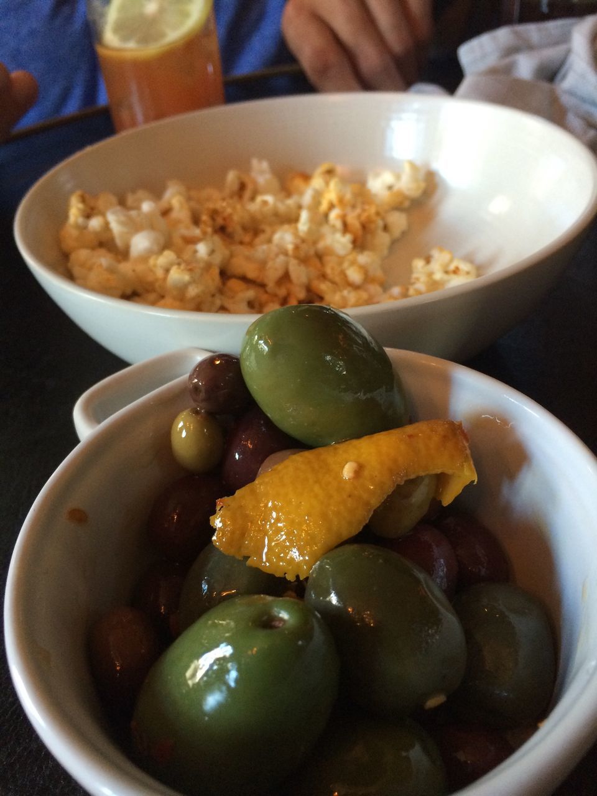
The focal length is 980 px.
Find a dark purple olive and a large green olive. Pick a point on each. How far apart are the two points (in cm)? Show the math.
Dark purple olive: at (122, 656), depth ≈ 17.0 cm
Large green olive: at (388, 629), depth ≈ 15.9 cm
Gap in the image plane ≈ 4.6 cm
Depth gap = 17.0 − 15.9 = 1.1 cm
Distance = √(gap in the image plane² + depth gap²) = √(4.6² + 1.1²) = 4.7 cm
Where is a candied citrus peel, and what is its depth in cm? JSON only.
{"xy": [335, 494], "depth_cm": 17.6}
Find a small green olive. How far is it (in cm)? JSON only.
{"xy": [196, 440], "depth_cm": 19.7}
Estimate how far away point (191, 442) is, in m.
0.197
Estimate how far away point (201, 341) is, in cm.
23.0
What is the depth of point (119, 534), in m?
0.195
